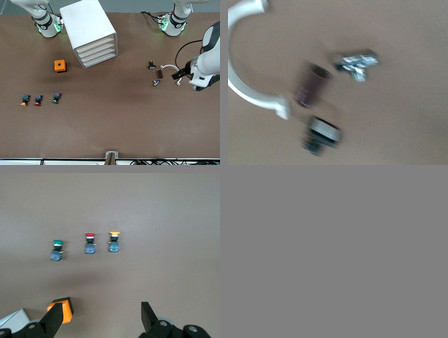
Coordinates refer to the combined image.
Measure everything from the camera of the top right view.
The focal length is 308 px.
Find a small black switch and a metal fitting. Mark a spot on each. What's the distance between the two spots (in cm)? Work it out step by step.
Small black switch: at (323, 135), depth ≈ 47.9 cm
Metal fitting: at (355, 63), depth ≈ 43.6 cm
Gap in the image plane ≈ 12.1 cm
Depth gap = 47.9 - 43.6 = 4.3 cm
Total distance = √(gap in the image plane² + depth gap²) = √(12.1² + 4.3²) = 12.8 cm
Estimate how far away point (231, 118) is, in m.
0.524
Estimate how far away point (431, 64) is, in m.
0.439
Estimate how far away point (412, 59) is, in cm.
44.0
